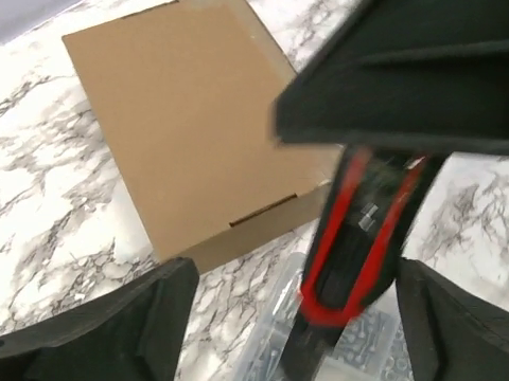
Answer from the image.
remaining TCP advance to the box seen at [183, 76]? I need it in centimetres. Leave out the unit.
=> 26.6
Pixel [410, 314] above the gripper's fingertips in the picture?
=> no
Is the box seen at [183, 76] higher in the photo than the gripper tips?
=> yes
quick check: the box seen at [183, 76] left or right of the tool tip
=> left
